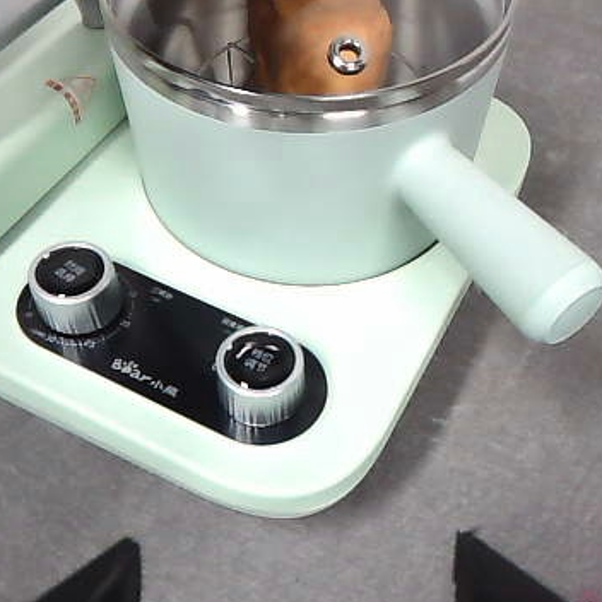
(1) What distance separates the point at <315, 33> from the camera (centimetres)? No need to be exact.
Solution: 29 centimeters
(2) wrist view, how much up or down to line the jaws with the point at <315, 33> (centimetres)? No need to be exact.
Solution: 9 centimeters up
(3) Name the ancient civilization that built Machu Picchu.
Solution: Machu Picchu was built by the Inca civilization.
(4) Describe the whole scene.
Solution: A pale mint-green cooking appliance with two silver-rimmed knobs sits on a mottled grey surface. A matching pot with a metal rim and a long handle stands on it, holding an orange-brown object with a small shiny ring on it. Two dark gripper tips show at the bottom edge of the photo.
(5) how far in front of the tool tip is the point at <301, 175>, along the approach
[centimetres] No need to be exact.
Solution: 18 centimeters
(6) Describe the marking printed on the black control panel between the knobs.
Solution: It has the brand name "Bear" in white letters followed by Chinese characters.
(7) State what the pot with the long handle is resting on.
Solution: The pot is resting on a pale green appliance base with a control panel.
